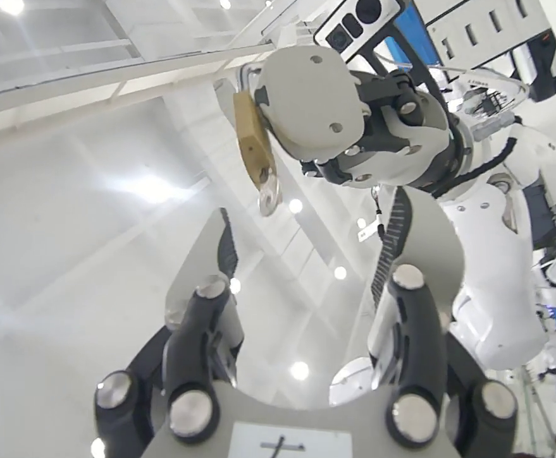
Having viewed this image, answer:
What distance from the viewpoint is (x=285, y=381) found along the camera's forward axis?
3.974m

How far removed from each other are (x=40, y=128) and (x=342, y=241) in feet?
13.726

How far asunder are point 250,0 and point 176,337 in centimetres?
587.9

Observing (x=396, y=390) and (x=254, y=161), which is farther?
(x=254, y=161)

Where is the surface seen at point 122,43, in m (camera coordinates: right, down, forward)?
(-1.796, -2.143, 3.340)

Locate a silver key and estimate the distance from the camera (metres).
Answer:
(267, 195), 0.137 metres

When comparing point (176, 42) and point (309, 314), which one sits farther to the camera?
point (309, 314)

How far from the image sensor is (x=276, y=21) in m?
4.442

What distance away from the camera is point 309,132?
0.129m

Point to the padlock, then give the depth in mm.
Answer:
(251, 138), 127 mm

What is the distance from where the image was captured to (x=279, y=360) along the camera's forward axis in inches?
156.95

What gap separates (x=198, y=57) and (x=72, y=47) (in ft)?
4.493

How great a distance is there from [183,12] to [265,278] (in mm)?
3717

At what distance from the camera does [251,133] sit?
0.415 ft

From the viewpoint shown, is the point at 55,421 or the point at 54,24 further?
the point at 54,24

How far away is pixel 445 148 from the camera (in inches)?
7.05

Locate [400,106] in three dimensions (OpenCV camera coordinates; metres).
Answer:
(0.062, -0.061, 0.144)

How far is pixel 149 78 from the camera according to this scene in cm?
332.2

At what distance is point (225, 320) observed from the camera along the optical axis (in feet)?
0.285
